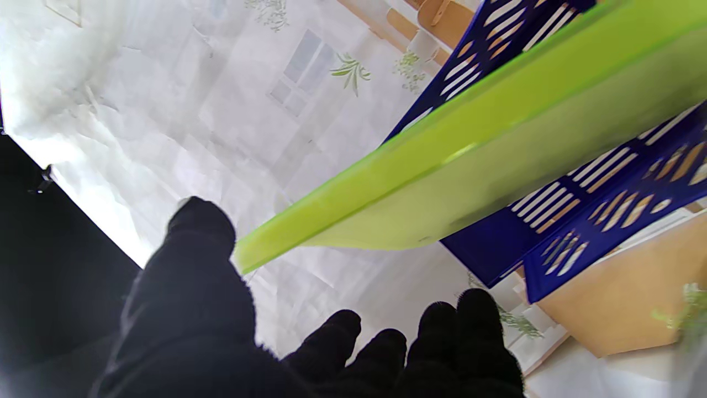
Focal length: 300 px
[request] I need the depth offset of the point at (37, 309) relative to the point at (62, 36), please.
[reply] ~133.8 cm
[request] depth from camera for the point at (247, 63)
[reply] ~62.7 cm
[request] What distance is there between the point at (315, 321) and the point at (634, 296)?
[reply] ~60.4 cm
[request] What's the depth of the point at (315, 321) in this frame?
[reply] ~70.9 cm
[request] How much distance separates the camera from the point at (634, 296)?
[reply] ~49.3 cm
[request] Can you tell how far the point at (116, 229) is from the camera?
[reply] ~87.1 cm
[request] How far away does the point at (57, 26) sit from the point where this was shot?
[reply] ~74.1 cm
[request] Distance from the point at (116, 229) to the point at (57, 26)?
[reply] ~53.4 cm
